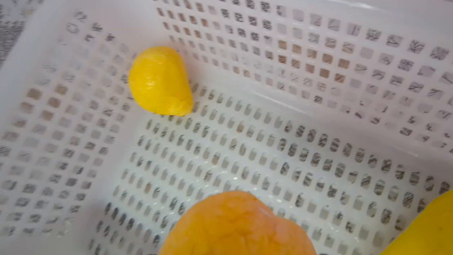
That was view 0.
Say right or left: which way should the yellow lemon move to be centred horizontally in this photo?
right
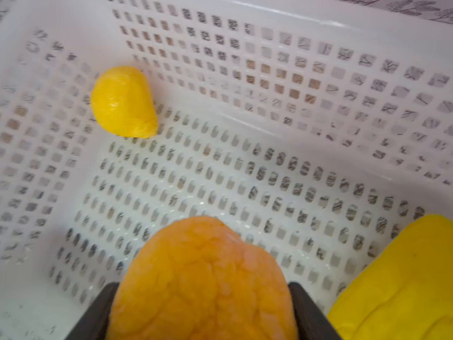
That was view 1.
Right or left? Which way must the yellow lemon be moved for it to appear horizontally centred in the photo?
right
